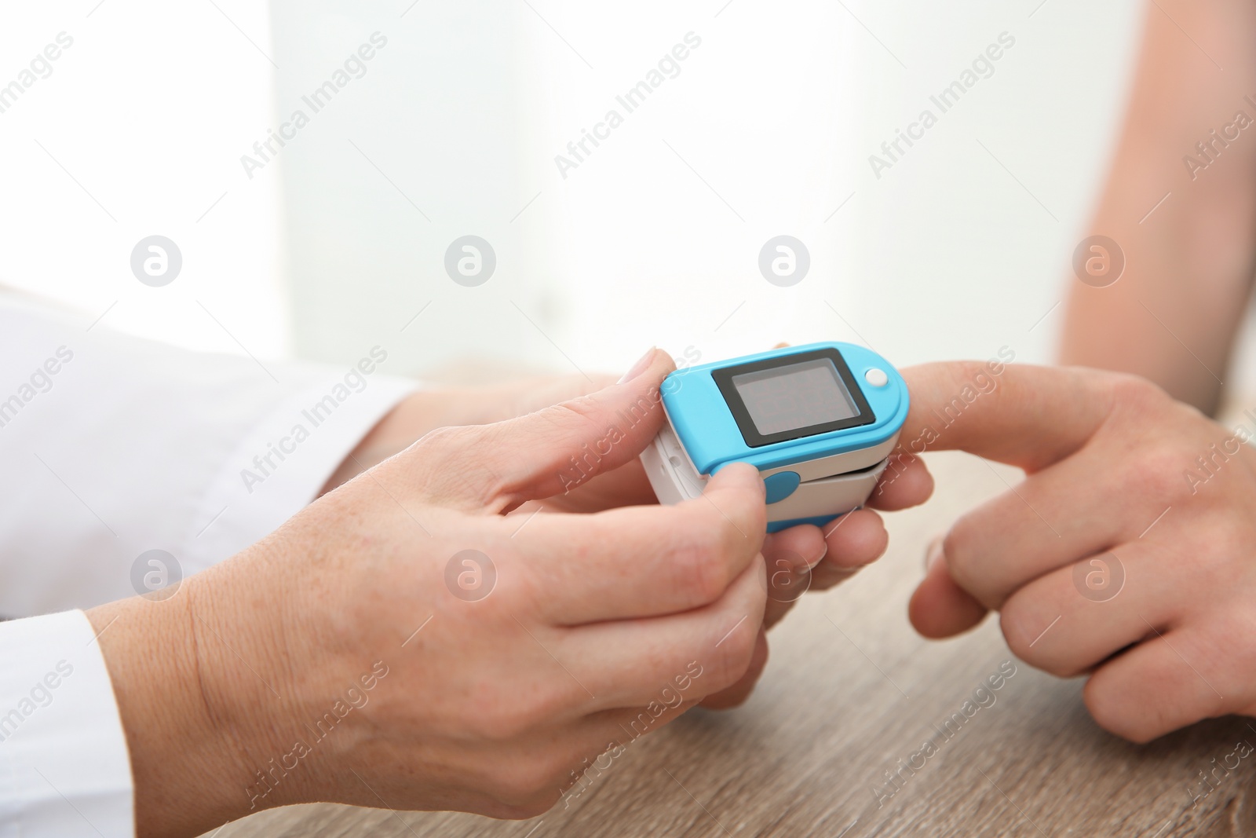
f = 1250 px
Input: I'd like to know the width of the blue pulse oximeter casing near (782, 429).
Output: The blue pulse oximeter casing near (782, 429): about 0.037 metres.
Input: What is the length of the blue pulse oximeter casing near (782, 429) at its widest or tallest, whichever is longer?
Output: 0.056 metres or so.
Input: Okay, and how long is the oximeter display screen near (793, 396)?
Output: I make the oximeter display screen near (793, 396) about 0.031 metres.
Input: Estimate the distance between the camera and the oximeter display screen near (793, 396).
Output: I'd estimate 0.265 metres.
